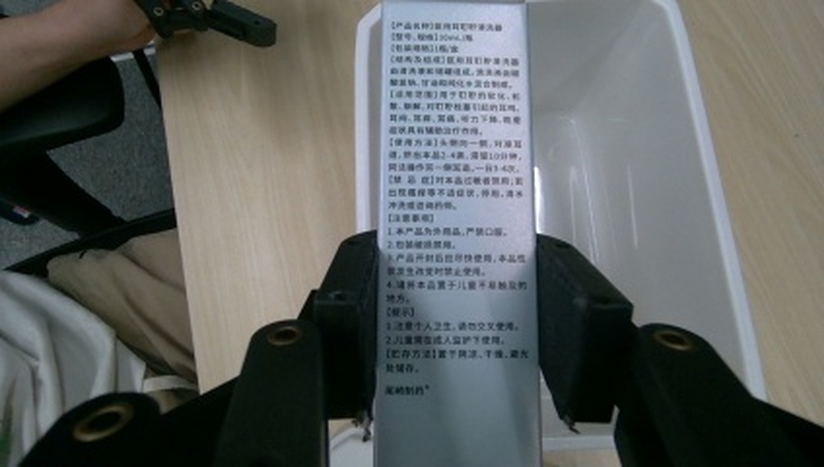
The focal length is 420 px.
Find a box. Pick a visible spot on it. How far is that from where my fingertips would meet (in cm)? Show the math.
Where the fingertips would meet: at (444, 258), depth ~ 11.2 cm
Box: at (453, 195), depth ~ 8.0 cm
Ahead = object depth - fingertip depth = 8.0 - 11.2 = -3.2 cm
Right of the fingertips ~ -0.1 cm
Down from the fingertips ~ -1.4 cm
Distance = sqrt(ahead**2 + right**2 + down**2) = sqrt((-3.2)**2 + (-0.1)**2 + (-1.4)**2) = 3.5 cm
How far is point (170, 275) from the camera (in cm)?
42.1
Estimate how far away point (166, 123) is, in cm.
37.1
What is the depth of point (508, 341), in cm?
7.8
